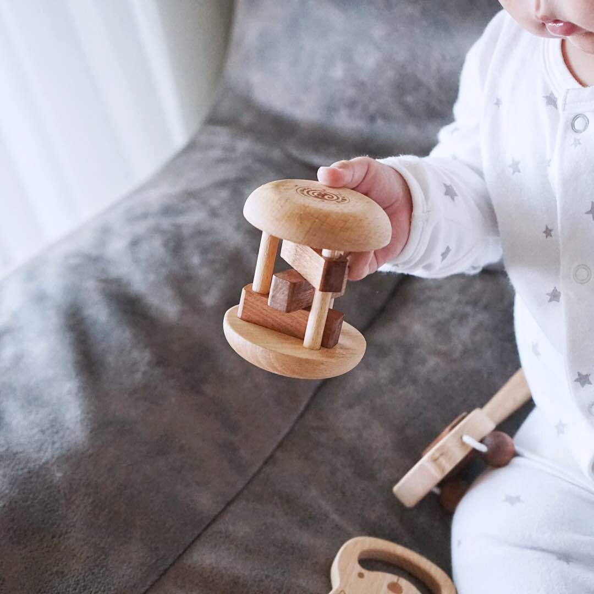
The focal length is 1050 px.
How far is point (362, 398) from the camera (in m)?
0.660
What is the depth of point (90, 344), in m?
0.625
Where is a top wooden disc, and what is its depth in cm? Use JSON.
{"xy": [318, 215], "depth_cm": 41.2}
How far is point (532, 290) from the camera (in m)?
0.565
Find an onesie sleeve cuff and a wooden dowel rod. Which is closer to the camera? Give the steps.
Onesie sleeve cuff: pixel (414, 218), depth ~ 52.0 cm
Wooden dowel rod: pixel (318, 311), depth ~ 44.3 cm
Compare the depths: 44.3 < 52.0
Closer: wooden dowel rod
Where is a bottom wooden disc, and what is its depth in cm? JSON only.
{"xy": [292, 349], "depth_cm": 44.1}
